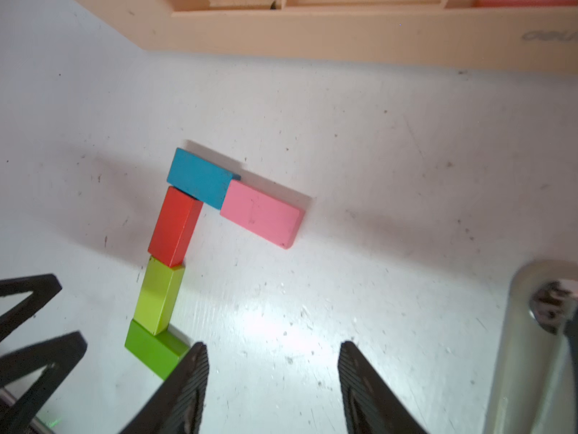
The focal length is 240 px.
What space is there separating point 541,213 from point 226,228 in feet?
0.67

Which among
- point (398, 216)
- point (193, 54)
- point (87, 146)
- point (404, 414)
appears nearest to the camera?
point (404, 414)

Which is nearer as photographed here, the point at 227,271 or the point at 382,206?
the point at 382,206

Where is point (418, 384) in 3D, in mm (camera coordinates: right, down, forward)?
(82, 100, 160)

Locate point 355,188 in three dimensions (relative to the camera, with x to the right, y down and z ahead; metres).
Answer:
(0.045, -0.019, 0.171)

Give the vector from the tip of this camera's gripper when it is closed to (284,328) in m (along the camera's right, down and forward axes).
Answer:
(0.000, 0.029, 0.092)

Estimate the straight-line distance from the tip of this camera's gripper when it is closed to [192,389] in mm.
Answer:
33

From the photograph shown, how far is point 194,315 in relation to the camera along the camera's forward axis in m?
0.21

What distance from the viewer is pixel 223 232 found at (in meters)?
0.20

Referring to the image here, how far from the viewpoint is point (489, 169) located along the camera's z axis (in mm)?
149

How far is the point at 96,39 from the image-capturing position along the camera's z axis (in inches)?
9.62

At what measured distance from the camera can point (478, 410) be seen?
0.15 metres

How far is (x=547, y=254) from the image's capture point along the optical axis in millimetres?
142

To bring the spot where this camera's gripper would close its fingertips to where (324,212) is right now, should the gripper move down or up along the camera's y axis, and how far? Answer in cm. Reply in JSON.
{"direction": "up", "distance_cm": 5.3}

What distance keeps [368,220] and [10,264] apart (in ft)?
1.43

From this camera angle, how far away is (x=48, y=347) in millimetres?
129

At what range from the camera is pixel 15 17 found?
289 millimetres

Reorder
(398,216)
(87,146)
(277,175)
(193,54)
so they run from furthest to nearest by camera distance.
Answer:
1. (87,146)
2. (193,54)
3. (277,175)
4. (398,216)

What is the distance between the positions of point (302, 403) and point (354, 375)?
13.6 centimetres

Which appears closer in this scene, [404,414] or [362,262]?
[404,414]

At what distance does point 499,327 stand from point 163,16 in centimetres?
27.3

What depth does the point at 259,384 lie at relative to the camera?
194mm

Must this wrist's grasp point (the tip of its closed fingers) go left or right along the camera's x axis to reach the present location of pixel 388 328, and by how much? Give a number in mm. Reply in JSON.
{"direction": "right", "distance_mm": 70}

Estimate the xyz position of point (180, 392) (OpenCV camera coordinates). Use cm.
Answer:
(-3.1, 4.7, 6.8)

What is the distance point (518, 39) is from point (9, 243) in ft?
1.68

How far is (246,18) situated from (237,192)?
0.329 ft

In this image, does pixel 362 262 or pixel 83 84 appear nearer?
pixel 362 262
